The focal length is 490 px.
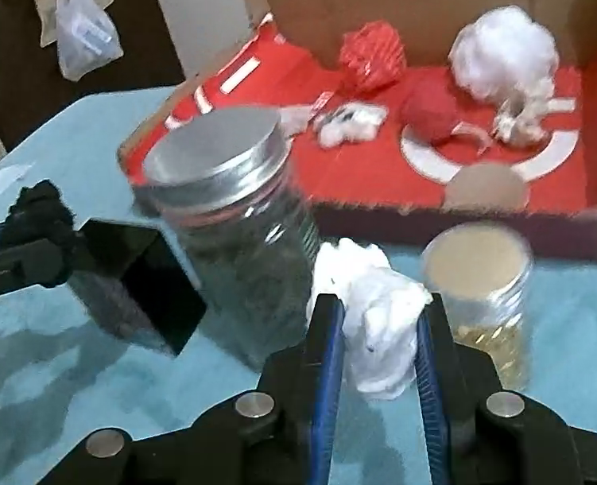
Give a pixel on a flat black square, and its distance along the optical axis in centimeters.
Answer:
(135, 285), 24.5 centimeters

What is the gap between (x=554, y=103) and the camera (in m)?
0.350

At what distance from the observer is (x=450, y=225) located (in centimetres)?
24.8

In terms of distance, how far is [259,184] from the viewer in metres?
0.169

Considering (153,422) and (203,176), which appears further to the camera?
(153,422)

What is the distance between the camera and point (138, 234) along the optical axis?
0.258 metres

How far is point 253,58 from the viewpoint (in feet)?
1.590

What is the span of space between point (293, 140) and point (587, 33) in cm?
28.5

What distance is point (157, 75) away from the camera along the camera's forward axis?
1737 mm

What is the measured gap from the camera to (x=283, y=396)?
8.6cm

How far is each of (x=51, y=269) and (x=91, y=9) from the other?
137.3cm

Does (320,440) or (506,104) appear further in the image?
(506,104)

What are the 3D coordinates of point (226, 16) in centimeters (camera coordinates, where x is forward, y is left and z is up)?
(159.3, 27.6, 78.5)

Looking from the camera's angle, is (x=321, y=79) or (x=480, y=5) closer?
(x=480, y=5)

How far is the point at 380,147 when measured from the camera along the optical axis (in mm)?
367

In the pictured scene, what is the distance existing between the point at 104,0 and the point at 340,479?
167.5 cm

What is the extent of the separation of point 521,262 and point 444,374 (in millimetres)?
87

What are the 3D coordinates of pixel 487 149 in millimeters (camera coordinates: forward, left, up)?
(328, -135, 65)
